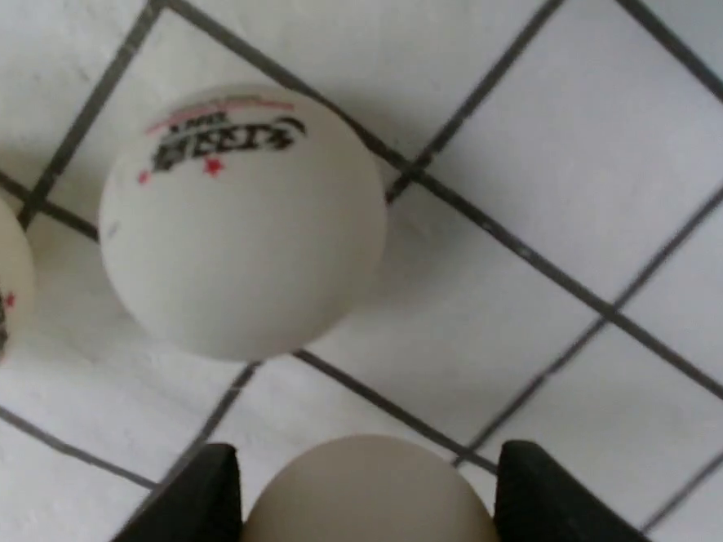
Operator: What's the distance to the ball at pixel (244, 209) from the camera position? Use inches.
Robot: About 3.5 inches.
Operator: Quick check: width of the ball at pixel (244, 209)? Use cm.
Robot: About 3.8 centimeters.
